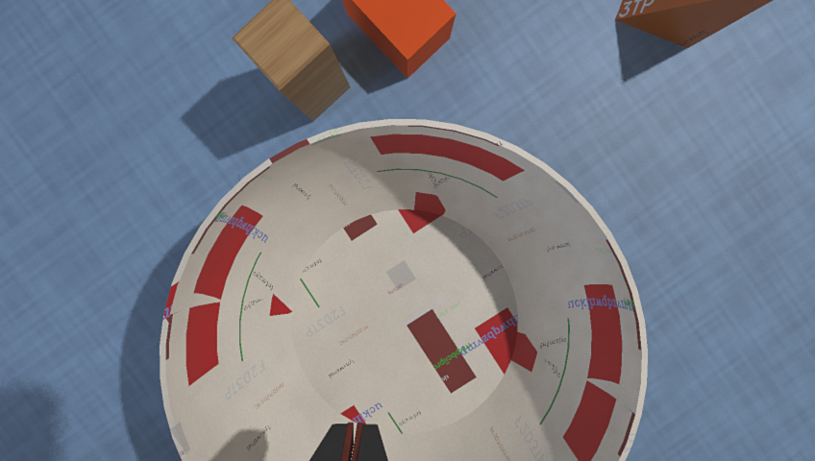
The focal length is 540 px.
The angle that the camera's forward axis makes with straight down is 3 degrees.
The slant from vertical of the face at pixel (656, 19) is 0 degrees.
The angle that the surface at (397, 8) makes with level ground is 0 degrees.
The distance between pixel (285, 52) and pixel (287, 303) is 0.099m.
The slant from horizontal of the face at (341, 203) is 55 degrees.
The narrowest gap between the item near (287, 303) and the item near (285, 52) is 0.017m.
